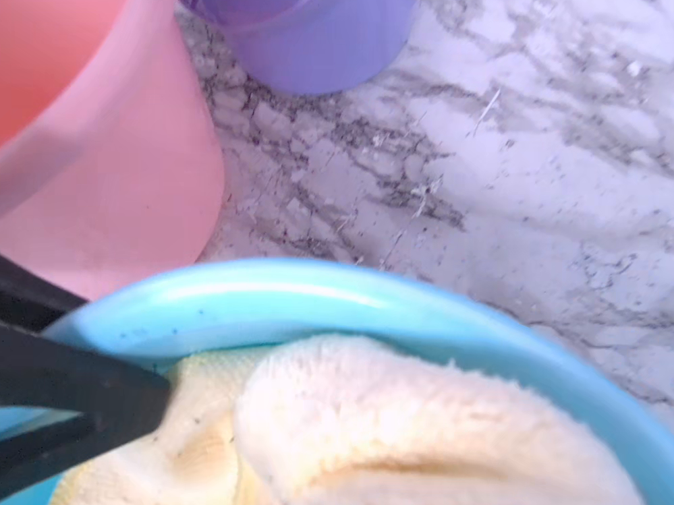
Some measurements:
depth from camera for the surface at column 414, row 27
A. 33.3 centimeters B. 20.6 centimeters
A.
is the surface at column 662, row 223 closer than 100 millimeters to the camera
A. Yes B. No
B.
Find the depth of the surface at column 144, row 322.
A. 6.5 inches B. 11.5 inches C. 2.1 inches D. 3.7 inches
D.
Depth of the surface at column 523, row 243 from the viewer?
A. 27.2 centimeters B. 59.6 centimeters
A.
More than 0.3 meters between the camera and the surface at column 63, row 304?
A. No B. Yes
A.
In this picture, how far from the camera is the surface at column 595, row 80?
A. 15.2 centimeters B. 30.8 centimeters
B.
